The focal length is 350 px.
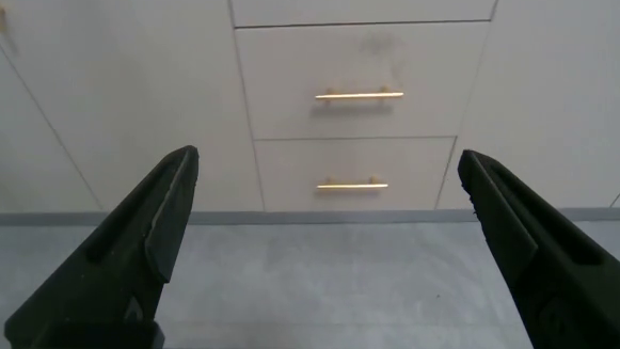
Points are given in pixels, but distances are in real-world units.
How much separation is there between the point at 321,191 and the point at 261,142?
0.186 m

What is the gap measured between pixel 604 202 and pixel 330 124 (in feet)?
2.227

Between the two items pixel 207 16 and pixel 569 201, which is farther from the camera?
pixel 569 201

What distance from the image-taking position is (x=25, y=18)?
515 mm

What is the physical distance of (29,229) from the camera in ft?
3.022

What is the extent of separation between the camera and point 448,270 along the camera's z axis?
2.759 feet

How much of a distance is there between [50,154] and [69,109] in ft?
0.487

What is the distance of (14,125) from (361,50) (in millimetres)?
672

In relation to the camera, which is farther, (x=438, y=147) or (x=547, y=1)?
(x=438, y=147)

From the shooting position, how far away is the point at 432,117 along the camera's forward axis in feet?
2.094

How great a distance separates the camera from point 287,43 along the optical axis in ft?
1.763

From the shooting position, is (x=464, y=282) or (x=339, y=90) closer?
(x=339, y=90)

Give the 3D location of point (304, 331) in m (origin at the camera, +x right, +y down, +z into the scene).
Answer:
(-0.012, 0.336, 0.750)

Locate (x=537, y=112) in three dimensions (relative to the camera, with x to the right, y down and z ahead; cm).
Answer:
(41.3, -11.3, 63.1)

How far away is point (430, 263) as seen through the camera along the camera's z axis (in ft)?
2.794

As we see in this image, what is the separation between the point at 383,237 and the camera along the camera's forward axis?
2.924 ft

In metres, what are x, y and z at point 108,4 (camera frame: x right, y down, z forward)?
(-0.295, -0.248, 0.497)

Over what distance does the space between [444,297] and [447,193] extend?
23.9 cm

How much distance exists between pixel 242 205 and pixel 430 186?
42.1 cm

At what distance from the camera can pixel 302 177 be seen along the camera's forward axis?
74.3cm

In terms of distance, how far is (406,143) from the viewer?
2.234 feet
